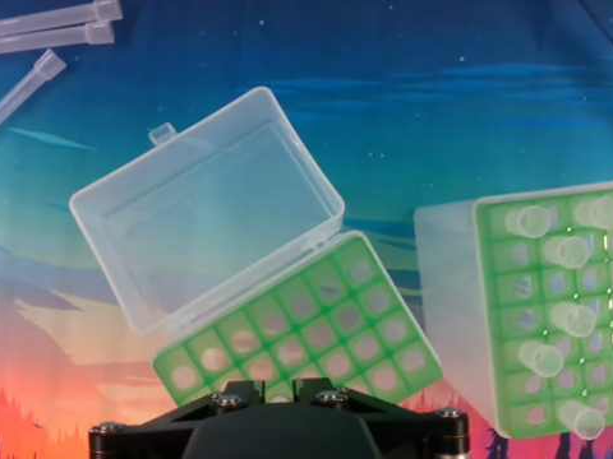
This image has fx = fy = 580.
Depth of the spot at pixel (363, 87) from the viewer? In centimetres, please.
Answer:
42.1 cm from the camera.
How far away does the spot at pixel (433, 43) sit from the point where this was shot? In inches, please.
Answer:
I'd say 16.7 in.
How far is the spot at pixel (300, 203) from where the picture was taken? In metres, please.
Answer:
Somewhere near 0.419 m.
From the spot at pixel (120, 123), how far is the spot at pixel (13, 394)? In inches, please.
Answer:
8.2 in
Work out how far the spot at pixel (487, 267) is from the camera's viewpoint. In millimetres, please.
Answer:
The spot at pixel (487, 267) sits about 298 mm away.
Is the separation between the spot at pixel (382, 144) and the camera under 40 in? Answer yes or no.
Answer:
Yes.
